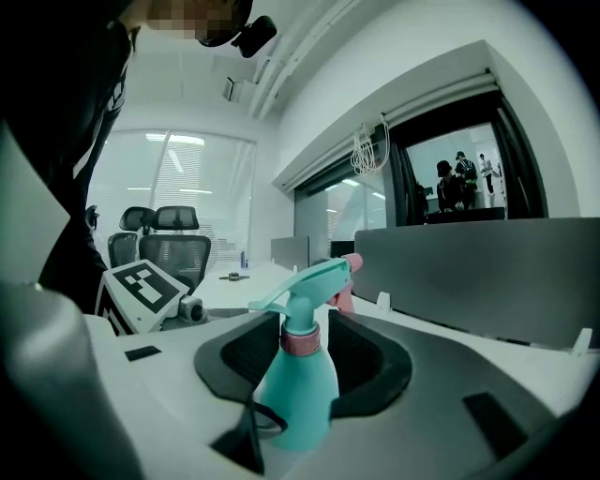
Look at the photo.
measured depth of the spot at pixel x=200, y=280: 83.6 cm
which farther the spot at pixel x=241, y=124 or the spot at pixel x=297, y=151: the spot at pixel x=241, y=124
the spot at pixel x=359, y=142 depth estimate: 76.7 cm
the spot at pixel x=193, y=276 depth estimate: 82.2 cm
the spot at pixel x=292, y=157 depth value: 124.6 cm
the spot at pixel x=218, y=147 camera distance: 144.5 cm
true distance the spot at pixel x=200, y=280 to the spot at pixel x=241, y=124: 199.9 cm
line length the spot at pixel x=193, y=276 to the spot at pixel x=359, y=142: 141.8 cm
